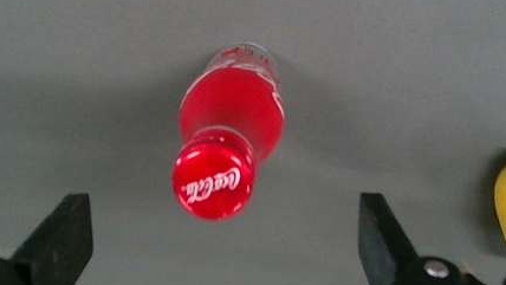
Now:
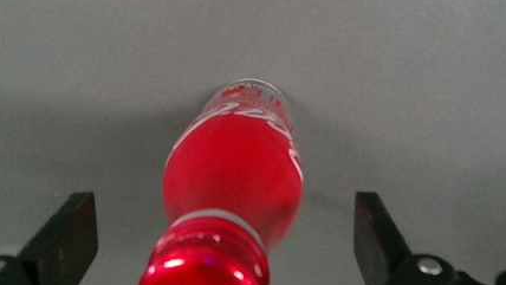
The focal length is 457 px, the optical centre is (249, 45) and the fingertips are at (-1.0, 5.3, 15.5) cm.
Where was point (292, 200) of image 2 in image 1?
[275, 130]
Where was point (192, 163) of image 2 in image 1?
[200, 101]
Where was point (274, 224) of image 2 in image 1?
[262, 142]
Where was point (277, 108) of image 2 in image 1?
[265, 64]
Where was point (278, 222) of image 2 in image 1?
[264, 144]
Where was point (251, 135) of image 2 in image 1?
[244, 82]
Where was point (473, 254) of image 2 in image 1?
[428, 182]
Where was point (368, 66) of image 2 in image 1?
[342, 31]
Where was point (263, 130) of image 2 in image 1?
[253, 79]
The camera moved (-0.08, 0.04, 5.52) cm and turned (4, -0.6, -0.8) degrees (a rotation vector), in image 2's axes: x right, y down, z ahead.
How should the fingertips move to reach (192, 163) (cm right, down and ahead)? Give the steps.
Match in image 1: (200, 101)
Lens distortion: small
With the camera's turn undone = (200, 101) rotated by (-4, 0.6, 0.8) degrees = (203, 133)
Disparity in y = 133 - 163 = -30 px
Pixels from centre = 133 - 45 = 88 px
Depth = (focal length * move down - pixels from centre * move ahead) / disparity = (457 * 0.04 - 88 * 5.52) / (-30) = (18.28 - 485.76) / (-30) = -467.48 / (-30) = 15.6 cm
Right of the camera = (x - centre x) * depth / focal length = (192 - 249) * 15.6 / 457 = -1.9 cm
Down from the camera = (y - centre y) * depth / focal length = (163 - 45) * 15.6 / 457 = 4.0 cm
Offset = (right, down, depth) - fingertips = (-1.9, 4.0, 15.6) - (-1.0, 5.3, 15.5) = (-0.9, -1.3, 0.1) cm
Between the fingers? maybe
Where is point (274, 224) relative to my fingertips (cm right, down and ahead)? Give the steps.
Match in image 1: (262, 142)
Lens distortion: small
With the camera's turn undone = (262, 142) rotated by (-4, 0.6, 0.8) degrees = (265, 176)
Disparity in y = 176 - 224 = -48 px
Pixels from centre = 176 - 45 = 131 px
Depth = (focal length * move down - pixels from centre * move ahead) / disparity = (457 * 0.04 - 131 * 5.52) / (-48) = (18.28 - 723.12) / (-48) = -704.84 / (-48) = 14.7 cm
Right of the camera = (x - centre x) * depth / focal length = (274 - 249) * 14.7 / 457 = 0.8 cm
Down from the camera = (y - centre y) * depth / focal length = (224 - 45) * 14.7 / 457 = 5.8 cm
Offset = (right, down, depth) - fingertips = (0.8, 5.8, 14.7) - (-1.0, 5.3, 15.5) = (1.8, 0.5, -0.8) cm
Between the fingers? yes
